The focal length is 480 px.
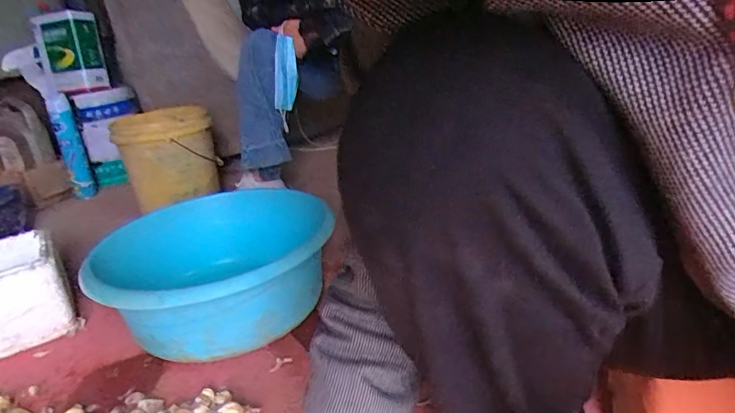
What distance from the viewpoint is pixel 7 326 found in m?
0.789

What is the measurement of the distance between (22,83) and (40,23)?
22.7 centimetres

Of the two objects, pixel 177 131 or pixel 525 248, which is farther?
pixel 177 131

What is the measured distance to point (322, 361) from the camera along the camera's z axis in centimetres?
35.2

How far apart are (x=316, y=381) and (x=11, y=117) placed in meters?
1.544

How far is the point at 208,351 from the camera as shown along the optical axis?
68.9cm

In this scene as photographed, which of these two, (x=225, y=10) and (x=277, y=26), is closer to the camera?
(x=277, y=26)

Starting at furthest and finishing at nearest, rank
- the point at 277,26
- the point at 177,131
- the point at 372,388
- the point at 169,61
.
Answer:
the point at 169,61, the point at 177,131, the point at 277,26, the point at 372,388

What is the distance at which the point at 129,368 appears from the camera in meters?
0.736

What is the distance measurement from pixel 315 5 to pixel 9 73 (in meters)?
1.256

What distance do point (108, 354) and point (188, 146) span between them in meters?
0.709

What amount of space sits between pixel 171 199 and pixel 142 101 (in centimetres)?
62.8

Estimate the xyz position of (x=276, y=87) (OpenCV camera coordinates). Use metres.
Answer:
(-0.219, -0.287, 1.164)

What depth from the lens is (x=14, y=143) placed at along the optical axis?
1.538 m

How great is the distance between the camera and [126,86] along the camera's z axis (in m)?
1.732

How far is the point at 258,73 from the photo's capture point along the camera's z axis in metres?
1.175

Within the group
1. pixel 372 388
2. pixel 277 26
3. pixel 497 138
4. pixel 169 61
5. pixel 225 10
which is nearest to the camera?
pixel 497 138

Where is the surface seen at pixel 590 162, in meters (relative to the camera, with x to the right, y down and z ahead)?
(0.078, -0.015, 0.168)

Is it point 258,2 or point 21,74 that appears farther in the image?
point 21,74

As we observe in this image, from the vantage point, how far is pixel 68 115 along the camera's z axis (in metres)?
1.604

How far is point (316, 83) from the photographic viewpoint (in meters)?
1.249

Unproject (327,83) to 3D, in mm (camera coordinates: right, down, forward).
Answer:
(-106, -325, 1277)

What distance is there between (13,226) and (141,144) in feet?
1.324
